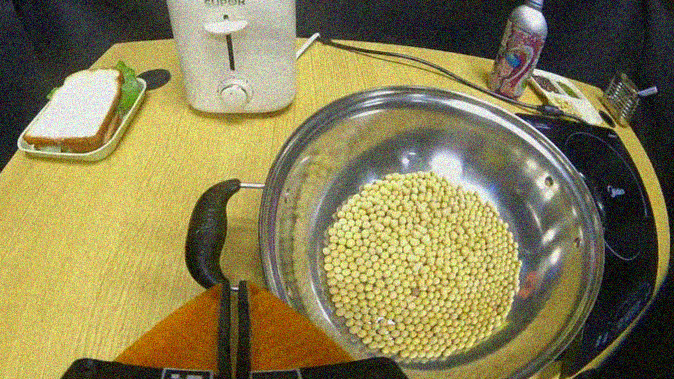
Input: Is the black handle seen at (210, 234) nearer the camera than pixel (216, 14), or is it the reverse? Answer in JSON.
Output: {"estimate": "black handle seen at (210, 234)"}
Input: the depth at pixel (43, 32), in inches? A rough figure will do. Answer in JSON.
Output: {"estimate_in": 13}
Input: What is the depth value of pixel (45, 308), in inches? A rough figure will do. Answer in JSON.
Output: {"estimate_in": 6}
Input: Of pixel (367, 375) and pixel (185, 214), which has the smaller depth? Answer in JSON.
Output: {"estimate": "pixel (367, 375)"}
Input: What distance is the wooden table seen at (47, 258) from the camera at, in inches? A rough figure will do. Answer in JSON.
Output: {"estimate_in": 7}
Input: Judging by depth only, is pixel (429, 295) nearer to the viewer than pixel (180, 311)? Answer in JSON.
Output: {"estimate": false}
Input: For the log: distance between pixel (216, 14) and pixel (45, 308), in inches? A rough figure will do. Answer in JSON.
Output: {"estimate_in": 12}
